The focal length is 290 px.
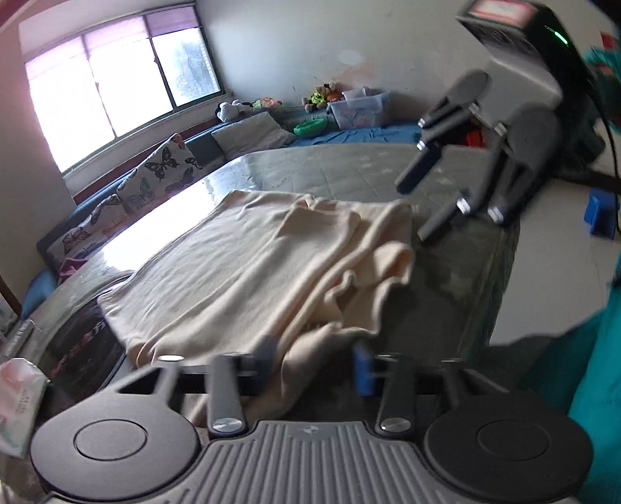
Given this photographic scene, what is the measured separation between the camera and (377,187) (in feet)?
1.172

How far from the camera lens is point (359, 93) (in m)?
1.829

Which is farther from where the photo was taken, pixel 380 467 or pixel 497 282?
pixel 497 282

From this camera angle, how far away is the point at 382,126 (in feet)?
6.109

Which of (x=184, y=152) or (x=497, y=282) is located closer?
(x=497, y=282)

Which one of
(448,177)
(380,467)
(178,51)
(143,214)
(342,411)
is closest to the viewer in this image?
(380,467)

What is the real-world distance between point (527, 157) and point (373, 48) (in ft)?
7.442

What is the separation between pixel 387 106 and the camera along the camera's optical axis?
71.52 inches

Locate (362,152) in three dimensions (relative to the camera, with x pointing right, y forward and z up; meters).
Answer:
(0.094, 0.495, 0.223)

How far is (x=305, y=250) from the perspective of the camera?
261 millimetres

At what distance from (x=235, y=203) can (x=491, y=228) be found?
357mm

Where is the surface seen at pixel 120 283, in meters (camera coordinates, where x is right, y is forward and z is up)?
(-0.286, 0.364, -0.016)

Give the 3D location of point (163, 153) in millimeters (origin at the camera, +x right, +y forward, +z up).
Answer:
(-1035, 1696, 835)

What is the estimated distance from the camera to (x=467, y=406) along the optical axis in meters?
0.062

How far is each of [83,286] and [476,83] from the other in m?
0.636

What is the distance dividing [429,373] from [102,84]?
322.5 cm

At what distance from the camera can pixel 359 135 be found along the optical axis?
1815mm

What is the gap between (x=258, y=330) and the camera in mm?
196

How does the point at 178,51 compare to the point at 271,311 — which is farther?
the point at 178,51

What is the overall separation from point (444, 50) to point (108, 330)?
225.7 centimetres

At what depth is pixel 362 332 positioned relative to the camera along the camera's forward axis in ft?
0.535

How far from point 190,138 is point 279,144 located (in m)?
0.732

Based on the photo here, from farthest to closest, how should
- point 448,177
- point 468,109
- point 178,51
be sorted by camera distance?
point 178,51, point 448,177, point 468,109
